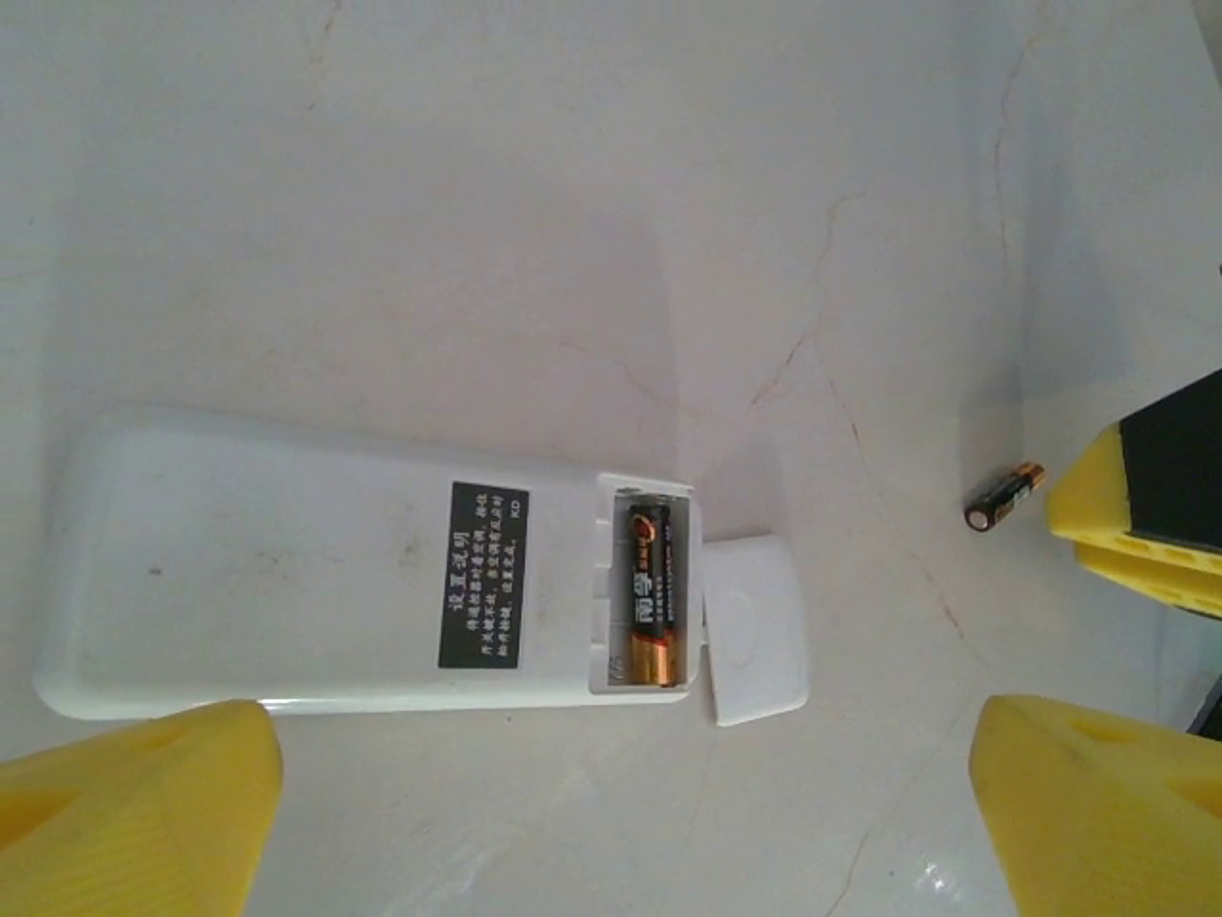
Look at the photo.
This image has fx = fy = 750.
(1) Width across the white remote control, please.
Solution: Roughly 51 mm
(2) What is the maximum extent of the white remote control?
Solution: Roughly 171 mm
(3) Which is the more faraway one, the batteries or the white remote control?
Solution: The batteries
